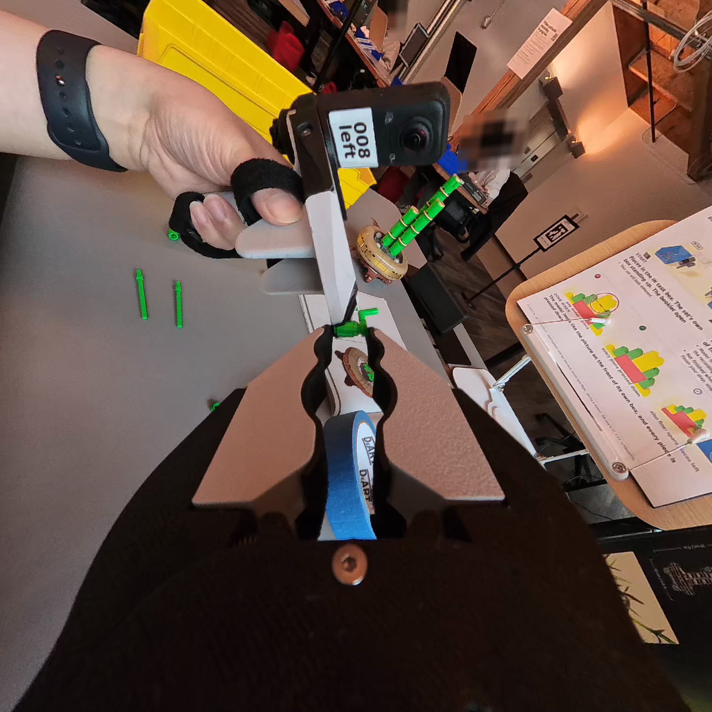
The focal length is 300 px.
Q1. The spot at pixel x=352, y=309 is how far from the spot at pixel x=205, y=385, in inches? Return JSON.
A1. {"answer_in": 6.0}

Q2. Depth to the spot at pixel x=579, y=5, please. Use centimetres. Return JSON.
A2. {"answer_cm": 241.1}

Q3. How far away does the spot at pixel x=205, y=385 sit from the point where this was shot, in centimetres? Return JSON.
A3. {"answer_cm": 23.5}

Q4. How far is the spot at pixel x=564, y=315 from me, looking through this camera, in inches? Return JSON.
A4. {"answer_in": 16.3}

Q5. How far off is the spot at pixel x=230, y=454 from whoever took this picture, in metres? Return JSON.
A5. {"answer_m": 0.074}

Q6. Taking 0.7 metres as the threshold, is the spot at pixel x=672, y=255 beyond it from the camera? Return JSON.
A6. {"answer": false}

